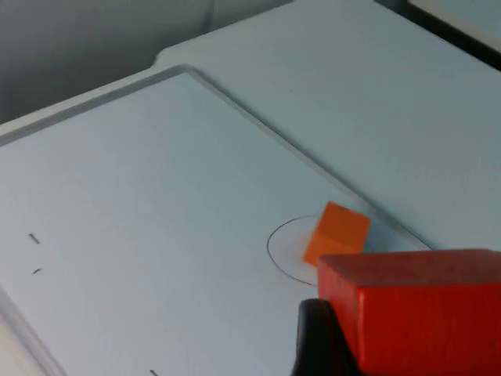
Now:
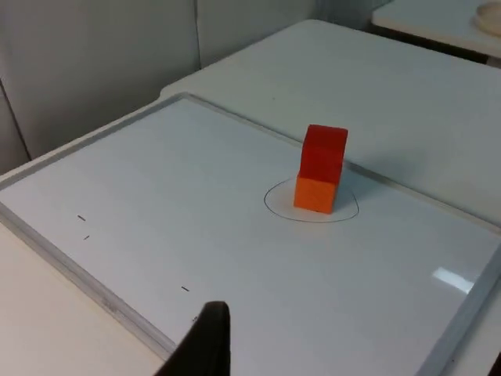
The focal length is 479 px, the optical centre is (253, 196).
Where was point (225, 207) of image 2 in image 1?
[218, 249]
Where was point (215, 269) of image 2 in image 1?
[197, 345]
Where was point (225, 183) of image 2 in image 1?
[223, 212]
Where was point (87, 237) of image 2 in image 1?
[37, 271]
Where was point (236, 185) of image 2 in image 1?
[236, 217]
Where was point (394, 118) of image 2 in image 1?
[429, 149]
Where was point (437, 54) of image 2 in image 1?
[484, 67]
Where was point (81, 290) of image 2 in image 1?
[19, 351]
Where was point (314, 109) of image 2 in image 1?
[338, 118]
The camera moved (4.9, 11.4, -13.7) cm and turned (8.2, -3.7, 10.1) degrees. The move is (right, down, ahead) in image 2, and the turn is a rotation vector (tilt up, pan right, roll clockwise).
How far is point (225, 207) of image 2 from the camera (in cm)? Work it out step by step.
Same point in image 1: (218, 249)
Lens distortion: small
With the camera's turn undone = (218, 249) rotated by (-8.2, 3.7, -10.1) degrees = (265, 322)
Disparity in y = 322 - 207 = 115 px
Pixels from centre = 322 - 196 = 126 px
Depth = (focal length * move down - pixels from centre * move ahead) / disparity = (479 * 11.4 - 126 * (-13.7)) / 115 = (5460.6 - (-1726.2)) / 115 = 7186.8 / 115 = 62.5 cm
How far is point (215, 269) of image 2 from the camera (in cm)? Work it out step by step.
Same point in image 1: (197, 345)
Lens distortion: small
With the camera's turn undone = (197, 345) rotated by (-8.2, 3.7, -10.1) degrees = (260, 429)
Disparity in y = 429 - 269 = 160 px
Pixels from centre = 429 - 196 = 233 px
Depth = (focal length * move down - pixels from centre * move ahead) / disparity = (479 * 11.4 - 233 * (-13.7)) / 160 = (5460.6 - (-3192.1)) / 160 = 8652.7 / 160 = 54.1 cm
